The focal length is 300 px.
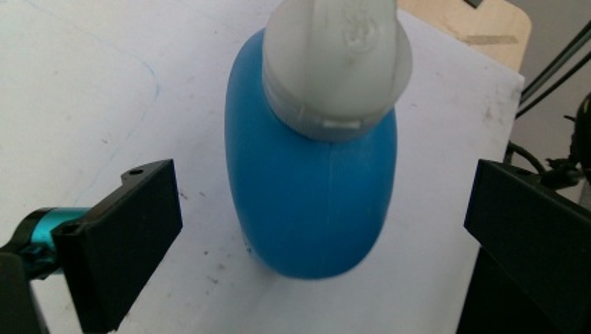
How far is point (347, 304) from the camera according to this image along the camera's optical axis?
22.8 cm

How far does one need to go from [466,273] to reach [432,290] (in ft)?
0.11

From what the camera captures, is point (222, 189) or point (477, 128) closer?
point (222, 189)

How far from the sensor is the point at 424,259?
0.25m

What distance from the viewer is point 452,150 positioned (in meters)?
0.28

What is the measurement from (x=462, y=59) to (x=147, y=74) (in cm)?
30.7

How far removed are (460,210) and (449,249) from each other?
3.7cm

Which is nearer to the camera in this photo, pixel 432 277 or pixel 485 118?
pixel 432 277

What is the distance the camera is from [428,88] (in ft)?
0.97

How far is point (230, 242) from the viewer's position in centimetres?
22.8

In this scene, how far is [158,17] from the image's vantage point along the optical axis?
0.28 metres

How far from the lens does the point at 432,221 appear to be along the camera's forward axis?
0.26m

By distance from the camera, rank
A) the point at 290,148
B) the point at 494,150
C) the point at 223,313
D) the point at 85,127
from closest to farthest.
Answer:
the point at 290,148 → the point at 223,313 → the point at 85,127 → the point at 494,150

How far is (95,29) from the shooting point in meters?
0.26

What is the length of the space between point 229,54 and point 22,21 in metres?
0.17

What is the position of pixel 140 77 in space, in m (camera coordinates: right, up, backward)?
(-0.133, 0.077, -0.257)

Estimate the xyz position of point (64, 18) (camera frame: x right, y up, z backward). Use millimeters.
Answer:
(-202, 130, -263)
